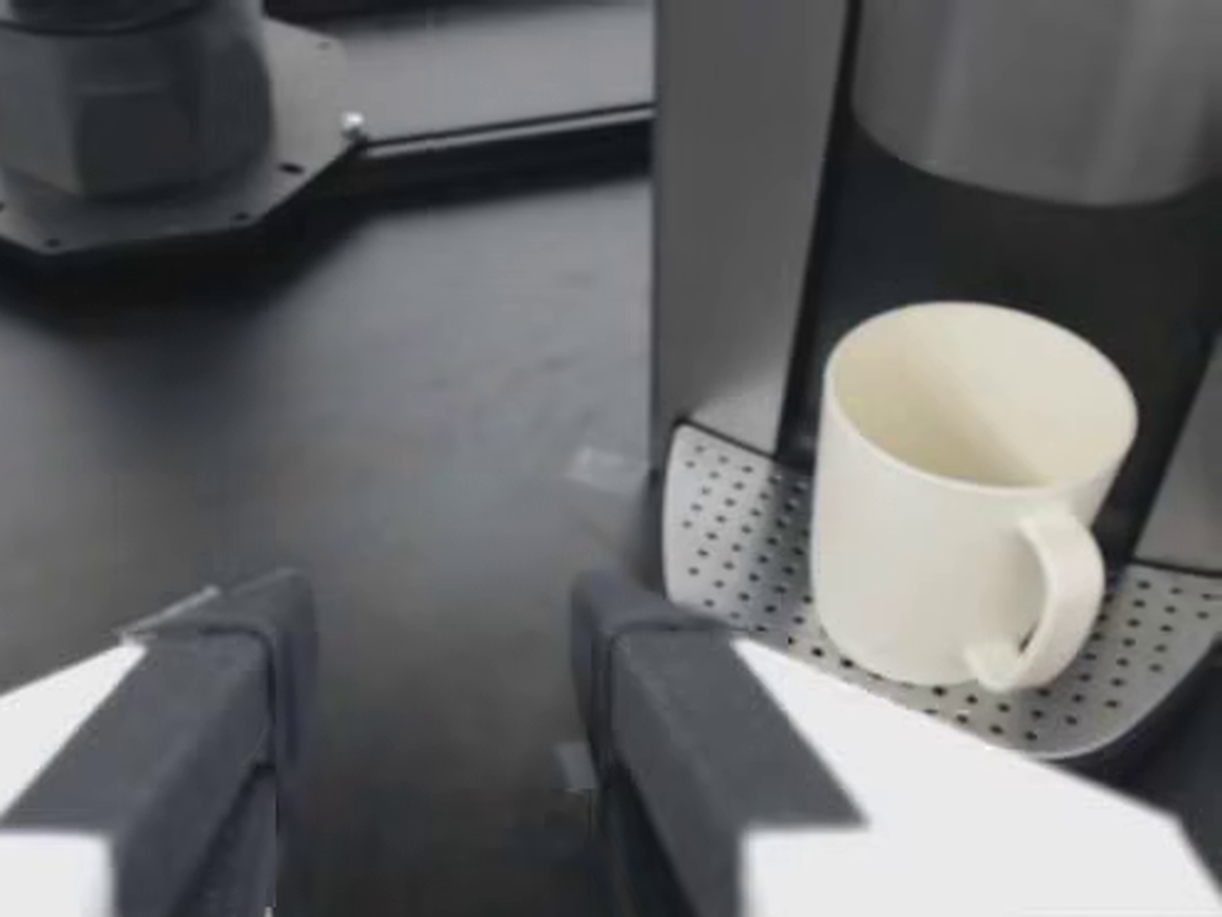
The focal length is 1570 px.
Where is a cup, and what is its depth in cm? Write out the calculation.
Location: (979, 425)
Edges: (950, 683), (992, 305)
Span in the image = sqrt((992 - 950)**2 + (683 - 305)**2) = 380 px
Real span ~ 10.8 cm
Distance = focal length * real span / span in the image = 1570 * 10.8 / 380 = 44.6 cm
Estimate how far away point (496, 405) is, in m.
0.59
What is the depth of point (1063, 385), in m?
0.43
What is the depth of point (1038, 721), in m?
0.45
